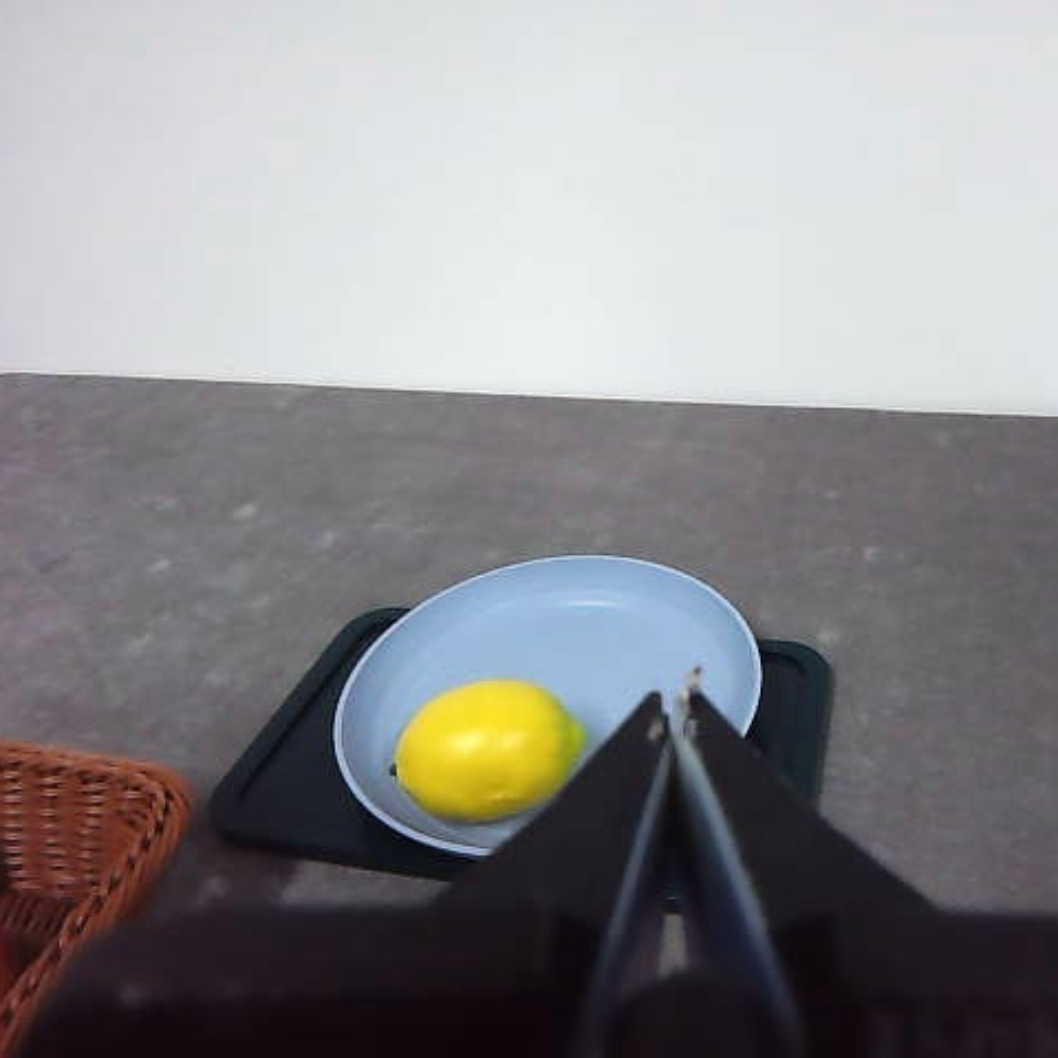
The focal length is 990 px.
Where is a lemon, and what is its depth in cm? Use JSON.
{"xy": [488, 748], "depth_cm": 40.2}
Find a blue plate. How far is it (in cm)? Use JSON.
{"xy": [605, 629], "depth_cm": 52.7}
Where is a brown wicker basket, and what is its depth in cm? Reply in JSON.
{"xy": [80, 825], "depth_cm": 40.1}
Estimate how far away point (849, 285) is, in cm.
71.6
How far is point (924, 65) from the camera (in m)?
0.632
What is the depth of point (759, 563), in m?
0.596
